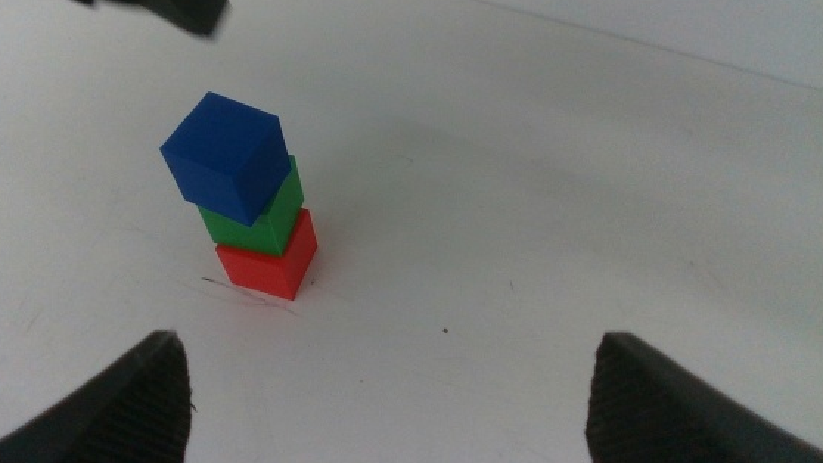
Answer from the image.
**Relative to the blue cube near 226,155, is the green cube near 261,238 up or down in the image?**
down

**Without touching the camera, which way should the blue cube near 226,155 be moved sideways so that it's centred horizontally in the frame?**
right

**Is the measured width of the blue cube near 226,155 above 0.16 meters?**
no

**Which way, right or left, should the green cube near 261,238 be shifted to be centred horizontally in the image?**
right

